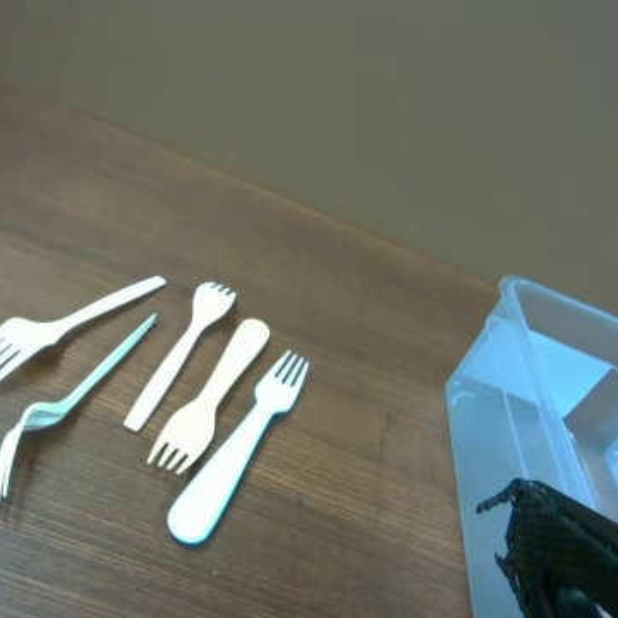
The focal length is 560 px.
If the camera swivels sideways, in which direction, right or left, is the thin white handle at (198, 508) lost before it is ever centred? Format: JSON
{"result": "right"}

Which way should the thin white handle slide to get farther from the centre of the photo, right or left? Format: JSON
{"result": "left"}

